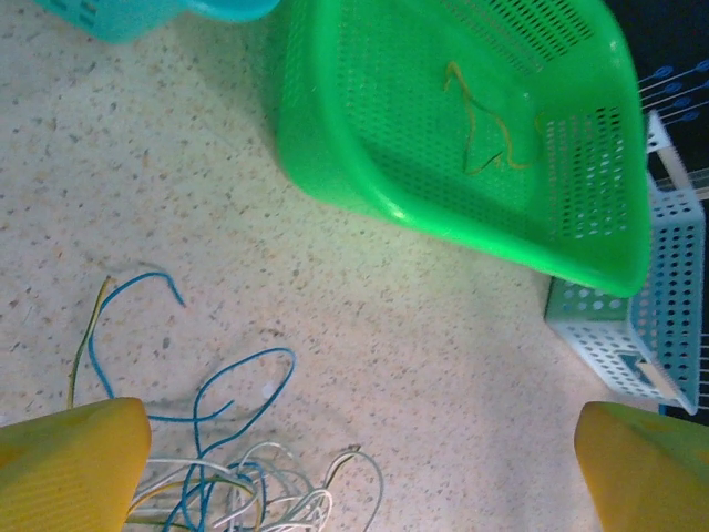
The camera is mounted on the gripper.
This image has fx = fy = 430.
Which horizontal direction in the frame leads the green basket at pixel (545, 191) to the light blue basket at pixel (114, 21)?
Answer:
left
Quick question: up or down in the image to get the gripper away from the light blue basket at pixel (114, 21)?
Answer:
down
Seen from the camera, does the light blue basket at pixel (114, 21) have to move closer or farther to get over to the green basket at pixel (545, 191)?
Answer:
farther
Starting from the green basket at pixel (545, 191), which way in the image do you go to reach the light blue basket at pixel (114, 21): up or down?
Answer:
up
